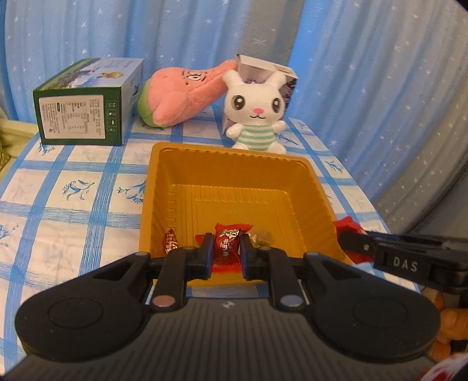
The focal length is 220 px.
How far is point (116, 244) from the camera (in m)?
0.261
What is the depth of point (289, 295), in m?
0.062
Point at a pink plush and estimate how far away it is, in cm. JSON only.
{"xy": [174, 94], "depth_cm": 41.4}
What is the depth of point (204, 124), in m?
0.533
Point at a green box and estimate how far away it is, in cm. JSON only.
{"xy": [87, 103], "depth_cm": 32.1}
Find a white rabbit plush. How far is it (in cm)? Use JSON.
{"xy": [256, 106], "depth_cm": 39.2}
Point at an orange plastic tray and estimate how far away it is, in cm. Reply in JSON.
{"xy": [197, 187], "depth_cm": 36.4}
